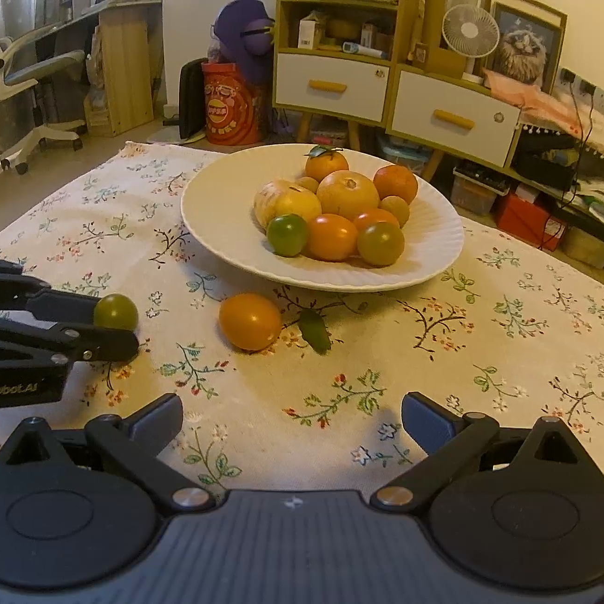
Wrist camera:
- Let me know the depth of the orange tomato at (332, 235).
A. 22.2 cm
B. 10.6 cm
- A. 22.2 cm
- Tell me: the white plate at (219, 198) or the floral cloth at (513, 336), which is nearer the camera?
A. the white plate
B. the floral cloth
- B. the floral cloth
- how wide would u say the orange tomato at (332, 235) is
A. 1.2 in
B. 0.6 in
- A. 1.2 in
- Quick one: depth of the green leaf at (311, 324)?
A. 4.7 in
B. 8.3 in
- B. 8.3 in
